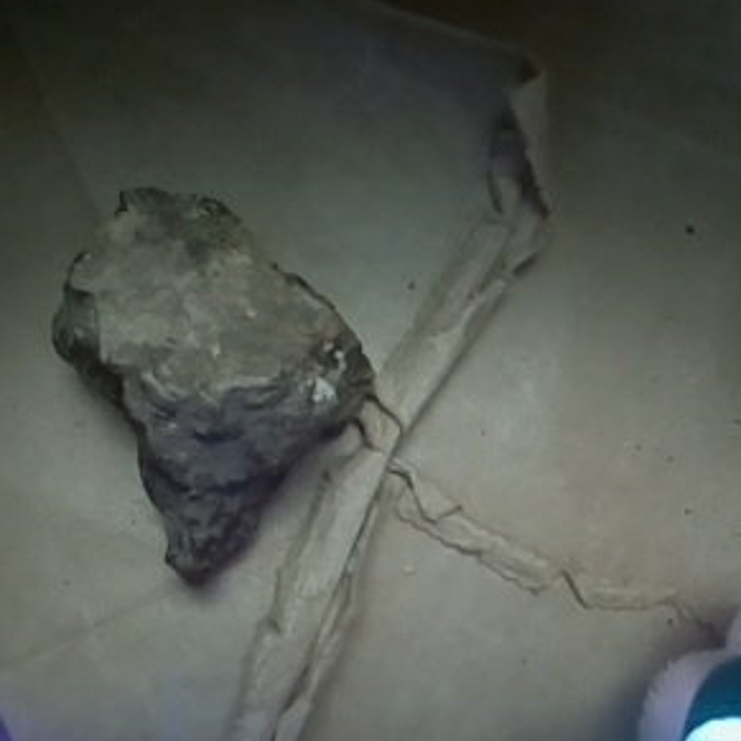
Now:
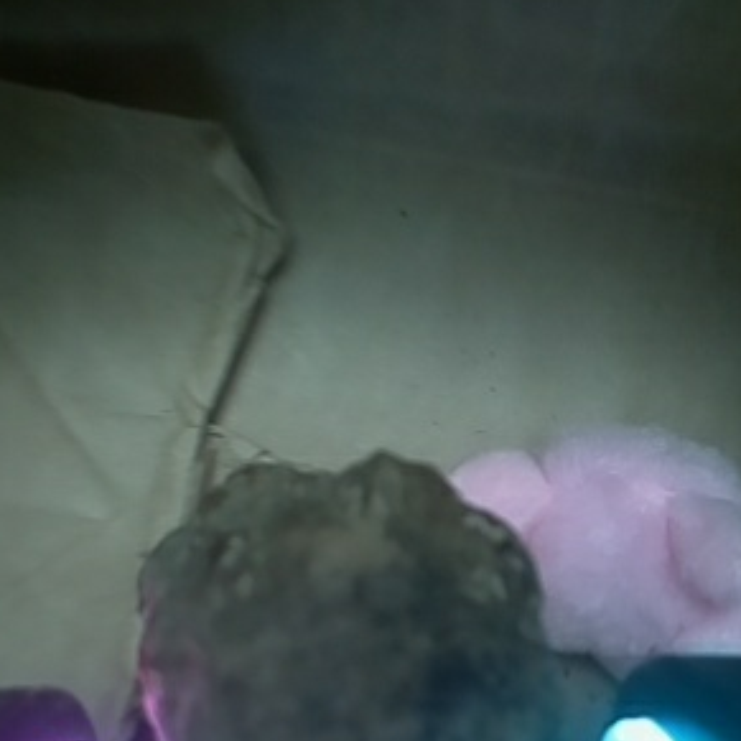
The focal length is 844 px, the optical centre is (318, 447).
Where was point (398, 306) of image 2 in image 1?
[666, 348]
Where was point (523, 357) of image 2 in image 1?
out of view
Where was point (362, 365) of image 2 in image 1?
[608, 415]
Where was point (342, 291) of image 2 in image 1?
[597, 313]
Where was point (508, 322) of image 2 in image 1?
out of view
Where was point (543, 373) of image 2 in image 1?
out of view
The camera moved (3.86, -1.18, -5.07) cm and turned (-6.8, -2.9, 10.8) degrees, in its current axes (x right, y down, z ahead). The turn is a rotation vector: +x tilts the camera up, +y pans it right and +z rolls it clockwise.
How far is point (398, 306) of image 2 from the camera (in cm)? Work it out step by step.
Match in image 1: (666, 348)
Lens distortion: small
With the camera's turn undone = (666, 348) rotated by (6.8, 2.9, -10.8) degrees = (691, 170)
Shift in x = 691 − 398 = 293 px
Pixels from centre = 691 − 318 = 373 px
Depth = (focal length × move right − pixels from centre × move ahead) ÷ shift = (844 × 3.86 − 373 × (-5.07)) ÷ 293 = (3257.84 − (-1891.11)) ÷ 293 = 5148.95 ÷ 293 = 17.6 cm
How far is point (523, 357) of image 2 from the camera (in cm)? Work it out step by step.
Match in image 1: out of view, so can't triangulate
Depth by eye ≈ 17.3 cm
